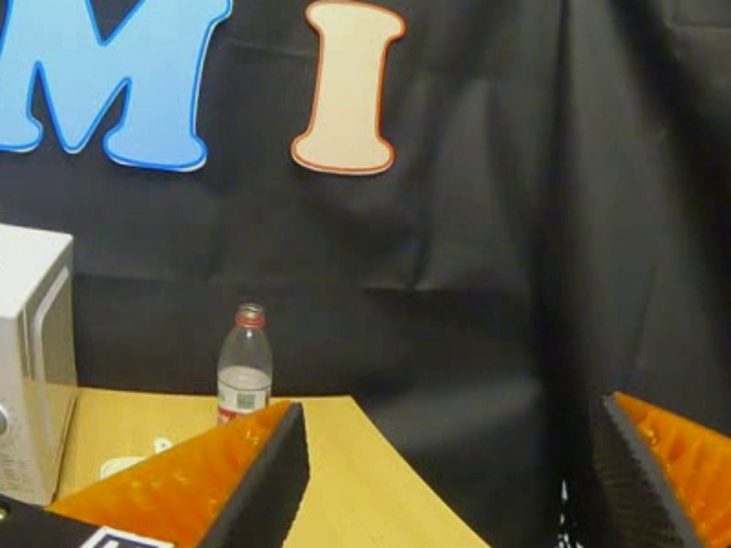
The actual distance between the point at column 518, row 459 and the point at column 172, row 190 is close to 30.3 inches.
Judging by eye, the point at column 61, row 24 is 26.3 inches from the camera.
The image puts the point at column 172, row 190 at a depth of 31.4 inches.
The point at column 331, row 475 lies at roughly 26.2 inches from the camera.
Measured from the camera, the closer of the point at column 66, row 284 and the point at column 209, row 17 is the point at column 66, row 284.
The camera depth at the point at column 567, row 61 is 34.0 inches.
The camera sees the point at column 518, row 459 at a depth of 39.1 inches.
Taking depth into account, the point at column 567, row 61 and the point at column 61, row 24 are 31.5 inches apart.
